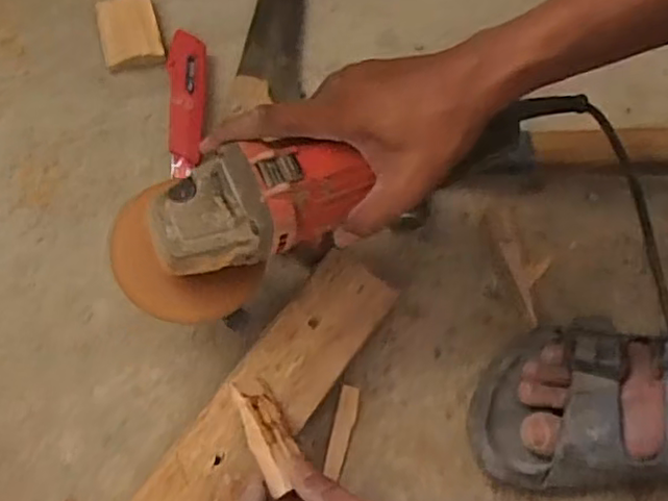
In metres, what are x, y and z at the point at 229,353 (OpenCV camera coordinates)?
(-0.078, 0.076, 0.485)

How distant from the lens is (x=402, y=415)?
0.485 metres

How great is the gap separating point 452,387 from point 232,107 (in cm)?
28.5

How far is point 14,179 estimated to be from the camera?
521 mm

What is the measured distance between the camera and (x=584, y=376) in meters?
0.466

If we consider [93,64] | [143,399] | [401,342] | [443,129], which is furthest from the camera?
[93,64]

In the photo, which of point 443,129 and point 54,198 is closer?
point 443,129

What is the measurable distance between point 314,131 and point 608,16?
0.556 feet

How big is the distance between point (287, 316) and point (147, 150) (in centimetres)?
19.5

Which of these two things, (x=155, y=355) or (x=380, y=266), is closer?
(x=155, y=355)

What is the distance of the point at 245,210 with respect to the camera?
362mm

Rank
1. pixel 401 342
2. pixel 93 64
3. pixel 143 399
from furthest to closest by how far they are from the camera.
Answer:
pixel 93 64, pixel 401 342, pixel 143 399

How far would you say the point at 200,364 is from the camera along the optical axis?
0.479 metres

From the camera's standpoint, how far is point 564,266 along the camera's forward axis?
554mm

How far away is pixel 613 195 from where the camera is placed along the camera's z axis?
1.867 ft

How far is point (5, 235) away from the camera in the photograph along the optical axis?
19.66 inches

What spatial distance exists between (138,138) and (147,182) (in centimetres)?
4.3

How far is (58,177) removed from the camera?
52.4 centimetres

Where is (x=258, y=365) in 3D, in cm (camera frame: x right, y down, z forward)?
(-5.2, 7.8, 44.8)

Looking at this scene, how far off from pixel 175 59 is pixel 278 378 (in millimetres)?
289

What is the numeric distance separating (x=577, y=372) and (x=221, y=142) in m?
0.285

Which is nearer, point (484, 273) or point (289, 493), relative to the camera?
point (289, 493)

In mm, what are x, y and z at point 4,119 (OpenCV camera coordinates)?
(-283, -113, 543)
